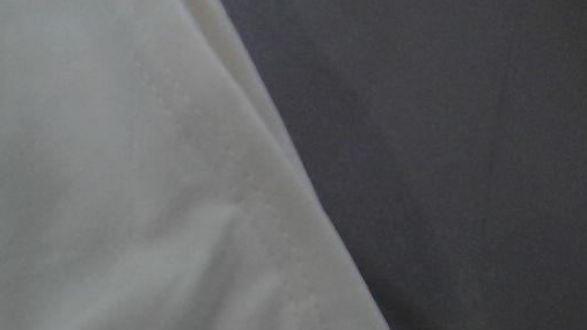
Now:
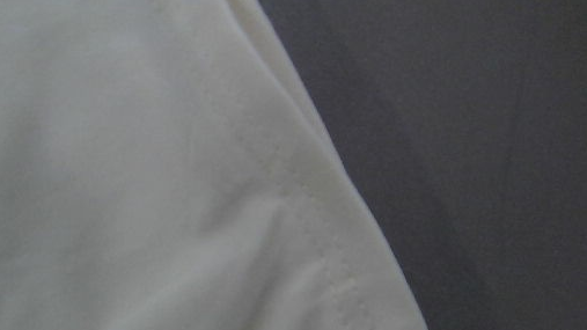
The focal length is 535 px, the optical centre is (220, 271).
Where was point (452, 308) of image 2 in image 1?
[432, 319]
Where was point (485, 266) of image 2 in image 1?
[467, 273]
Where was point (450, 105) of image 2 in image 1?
[429, 96]
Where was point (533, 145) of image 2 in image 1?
[517, 139]
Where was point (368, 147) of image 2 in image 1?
[340, 142]
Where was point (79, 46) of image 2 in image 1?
[10, 26]
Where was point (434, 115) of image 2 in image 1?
[411, 106]
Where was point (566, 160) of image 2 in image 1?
[553, 156]
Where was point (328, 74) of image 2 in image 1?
[294, 60]
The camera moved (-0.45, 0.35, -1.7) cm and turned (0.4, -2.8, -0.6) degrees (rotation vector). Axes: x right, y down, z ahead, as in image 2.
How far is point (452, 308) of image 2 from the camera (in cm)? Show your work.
Match in image 1: (432, 319)
Lens distortion: small
With the camera's turn undone = (432, 319) rotated by (-0.4, 2.8, 0.6) degrees = (462, 326)
Parallax in y = 326 - 308 = 18 px
Pixels from centre = 326 - 271 = 55 px
Depth = (focal length * move down - pixels from centre * move ahead) / parallax = (535 * 0.35 - 55 * (-1.7)) / 18 = (187.25 - (-93.5)) / 18 = 280.75 / 18 = 15.6 cm
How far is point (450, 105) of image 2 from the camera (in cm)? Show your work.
Match in image 1: (429, 96)
Lens distortion: small
With the camera's turn undone = (429, 96) rotated by (-0.4, 2.8, 0.6) degrees = (461, 99)
Parallax in x = 461 - 450 = 11 px
Pixels from centre = 461 - 220 = 241 px
Depth = (focal length * move right - pixels from centre * move ahead) / parallax = (535 * (-0.45) - 241 * (-1.7)) / 11 = (-240.75 - (-409.7)) / 11 = 168.95 / 11 = 15.4 cm
